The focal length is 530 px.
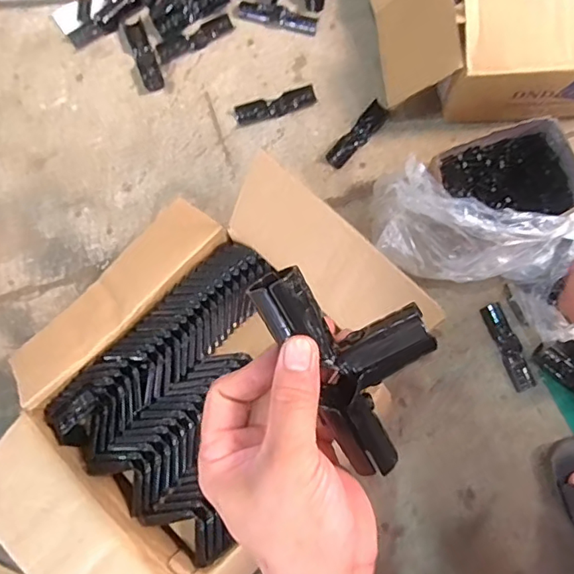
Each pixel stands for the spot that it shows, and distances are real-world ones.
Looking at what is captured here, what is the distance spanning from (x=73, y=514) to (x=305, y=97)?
0.65 meters

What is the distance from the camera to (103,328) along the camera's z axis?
2.169ft

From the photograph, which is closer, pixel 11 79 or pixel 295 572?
pixel 295 572

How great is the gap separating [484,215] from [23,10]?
0.81 m

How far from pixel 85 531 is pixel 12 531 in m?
0.10

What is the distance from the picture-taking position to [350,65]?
2.746ft

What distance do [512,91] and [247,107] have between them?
396mm

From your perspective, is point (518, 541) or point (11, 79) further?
point (11, 79)

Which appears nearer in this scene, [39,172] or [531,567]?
[531,567]

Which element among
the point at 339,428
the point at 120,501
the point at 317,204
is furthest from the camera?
the point at 120,501

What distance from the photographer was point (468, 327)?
72.9 cm

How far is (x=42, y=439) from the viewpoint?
24.54 inches

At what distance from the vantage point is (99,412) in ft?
2.11

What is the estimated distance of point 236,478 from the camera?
27.4cm

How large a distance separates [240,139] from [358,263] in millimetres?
376

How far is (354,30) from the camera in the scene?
85.6 cm

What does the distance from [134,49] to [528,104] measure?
625 millimetres

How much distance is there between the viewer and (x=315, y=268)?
0.60 metres

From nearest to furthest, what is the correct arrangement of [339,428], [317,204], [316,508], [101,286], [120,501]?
[316,508], [339,428], [317,204], [120,501], [101,286]

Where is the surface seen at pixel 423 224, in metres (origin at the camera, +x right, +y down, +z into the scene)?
(0.180, -0.082, 0.672)

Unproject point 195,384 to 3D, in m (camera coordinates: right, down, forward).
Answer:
(-0.107, 0.117, 0.649)

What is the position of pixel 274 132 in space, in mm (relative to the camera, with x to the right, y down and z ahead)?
(-16, -239, 829)

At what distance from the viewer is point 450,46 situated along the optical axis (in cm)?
70.6
